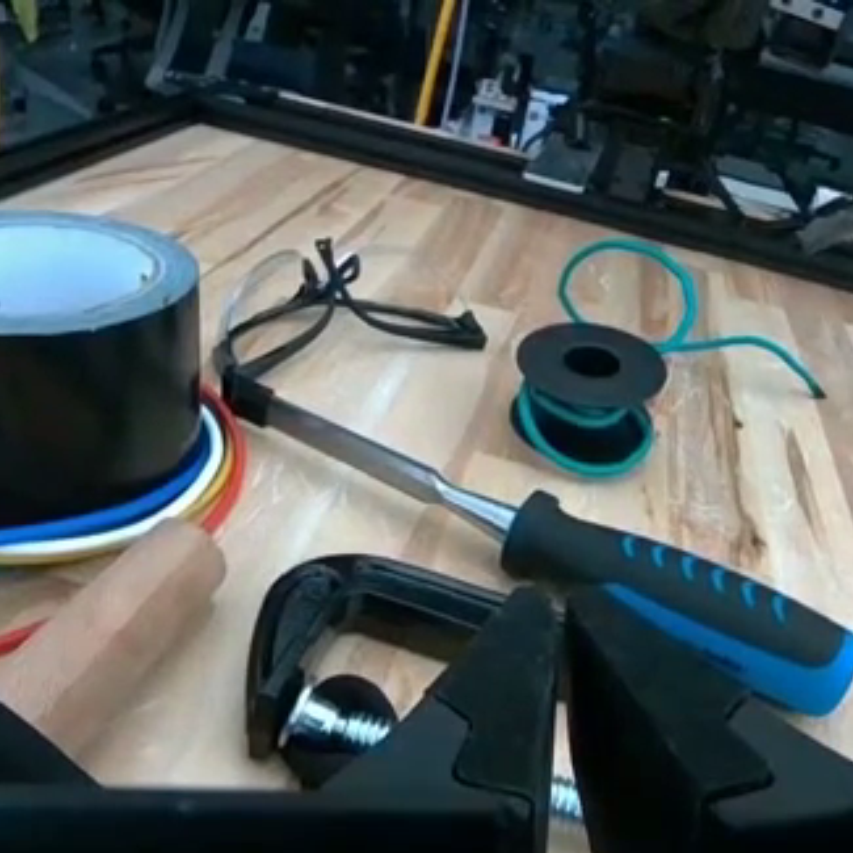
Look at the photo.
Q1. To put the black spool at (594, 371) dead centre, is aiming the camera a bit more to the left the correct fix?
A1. No

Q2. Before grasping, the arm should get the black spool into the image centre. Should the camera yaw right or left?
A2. Right

